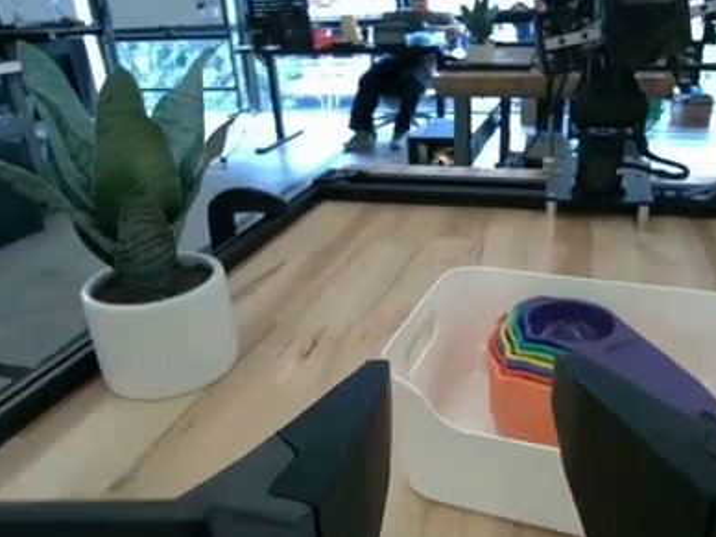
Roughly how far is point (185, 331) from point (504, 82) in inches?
89.02

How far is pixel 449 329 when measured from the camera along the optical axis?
38.1 centimetres

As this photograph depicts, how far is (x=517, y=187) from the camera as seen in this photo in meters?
0.81

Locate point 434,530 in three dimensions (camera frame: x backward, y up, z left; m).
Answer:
(-0.302, -0.135, -0.040)

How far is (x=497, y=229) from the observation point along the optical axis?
2.320 feet

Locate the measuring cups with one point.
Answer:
(556, 342)

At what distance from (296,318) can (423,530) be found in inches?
10.46

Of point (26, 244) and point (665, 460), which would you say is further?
point (26, 244)

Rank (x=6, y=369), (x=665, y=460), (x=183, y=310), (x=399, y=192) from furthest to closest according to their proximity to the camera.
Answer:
(x=6, y=369) > (x=399, y=192) > (x=183, y=310) > (x=665, y=460)

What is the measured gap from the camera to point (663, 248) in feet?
2.01

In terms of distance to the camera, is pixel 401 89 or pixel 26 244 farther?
pixel 401 89

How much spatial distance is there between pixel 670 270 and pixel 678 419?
0.56 metres

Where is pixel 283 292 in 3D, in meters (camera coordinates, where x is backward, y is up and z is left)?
(-0.589, -0.024, 0.071)

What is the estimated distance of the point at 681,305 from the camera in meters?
0.34

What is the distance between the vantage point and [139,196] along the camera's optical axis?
1.294ft

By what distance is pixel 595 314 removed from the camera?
0.34m

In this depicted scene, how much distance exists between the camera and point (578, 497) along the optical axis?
90 mm

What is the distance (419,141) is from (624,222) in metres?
2.71
